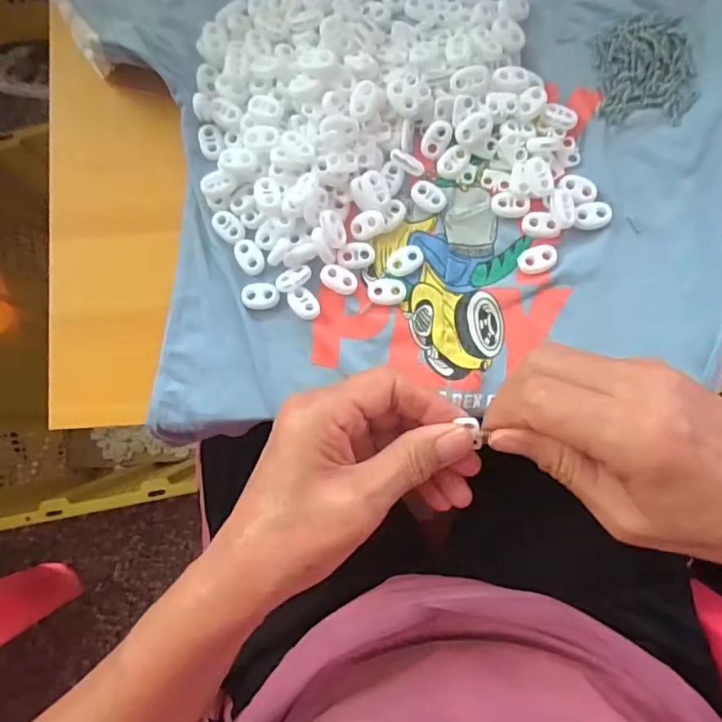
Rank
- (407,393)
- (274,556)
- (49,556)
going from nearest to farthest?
1. (274,556)
2. (407,393)
3. (49,556)

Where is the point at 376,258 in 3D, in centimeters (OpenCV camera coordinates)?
(1.0, -6.2, 32.6)

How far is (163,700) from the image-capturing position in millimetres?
242

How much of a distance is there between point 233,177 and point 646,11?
270 millimetres

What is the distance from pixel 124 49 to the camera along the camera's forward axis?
31.0 centimetres

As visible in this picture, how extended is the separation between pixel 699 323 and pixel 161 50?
35.3 cm

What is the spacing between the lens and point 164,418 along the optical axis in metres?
0.323

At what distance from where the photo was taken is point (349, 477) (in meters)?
0.226

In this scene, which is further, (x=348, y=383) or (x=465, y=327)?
(x=465, y=327)

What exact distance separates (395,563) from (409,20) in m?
0.428

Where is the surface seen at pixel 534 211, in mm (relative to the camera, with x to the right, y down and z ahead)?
(103, -88, 319)

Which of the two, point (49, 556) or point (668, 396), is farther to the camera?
point (49, 556)

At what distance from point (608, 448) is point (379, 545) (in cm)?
33.6

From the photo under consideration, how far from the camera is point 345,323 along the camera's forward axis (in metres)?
0.321

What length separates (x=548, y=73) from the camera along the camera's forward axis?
33.4 cm

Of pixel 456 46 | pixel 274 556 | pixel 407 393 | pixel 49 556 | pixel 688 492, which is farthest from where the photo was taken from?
pixel 49 556

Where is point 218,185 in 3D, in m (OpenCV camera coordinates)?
(-0.086, -0.105, 0.323)

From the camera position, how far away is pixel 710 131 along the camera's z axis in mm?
316

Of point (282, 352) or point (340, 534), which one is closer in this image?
point (340, 534)

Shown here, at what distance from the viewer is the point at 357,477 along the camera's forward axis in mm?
226

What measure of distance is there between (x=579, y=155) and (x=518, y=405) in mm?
189

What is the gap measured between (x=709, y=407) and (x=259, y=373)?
0.227 meters

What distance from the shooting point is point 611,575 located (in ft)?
1.482
